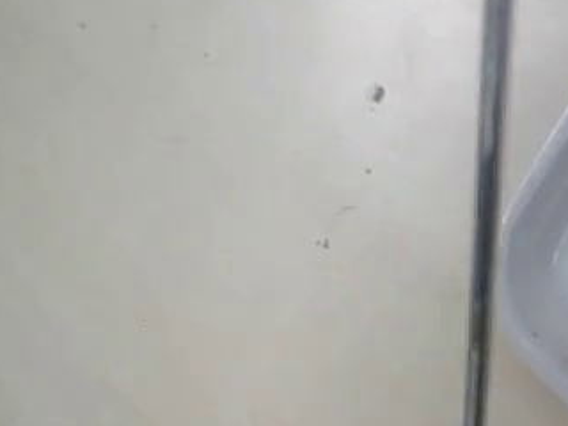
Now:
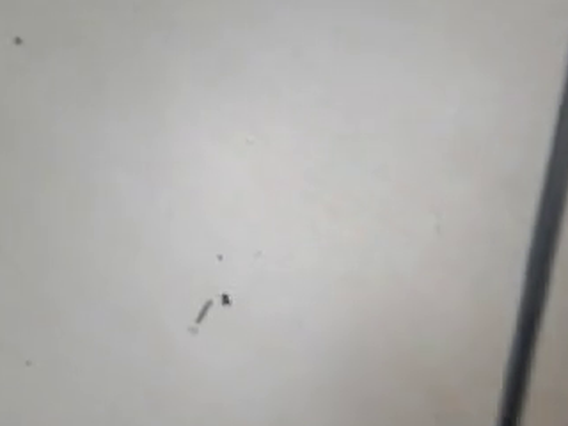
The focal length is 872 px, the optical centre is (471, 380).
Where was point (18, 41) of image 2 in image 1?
out of view
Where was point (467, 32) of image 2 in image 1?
out of view
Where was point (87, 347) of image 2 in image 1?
[247, 26]
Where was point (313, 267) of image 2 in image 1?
out of view
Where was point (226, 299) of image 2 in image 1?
out of view
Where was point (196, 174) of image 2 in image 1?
out of view
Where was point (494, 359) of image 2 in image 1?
out of view
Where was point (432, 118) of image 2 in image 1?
out of view
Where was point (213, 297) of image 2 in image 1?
out of view
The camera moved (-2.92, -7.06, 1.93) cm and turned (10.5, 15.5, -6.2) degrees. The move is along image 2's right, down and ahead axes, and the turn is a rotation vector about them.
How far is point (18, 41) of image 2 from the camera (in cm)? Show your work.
Match in image 1: out of view, so can't triangulate
Depth by eye ≈ 31.2 cm
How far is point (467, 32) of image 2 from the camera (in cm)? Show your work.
Match in image 1: out of view, so can't triangulate
Depth by eye ≈ 24.1 cm
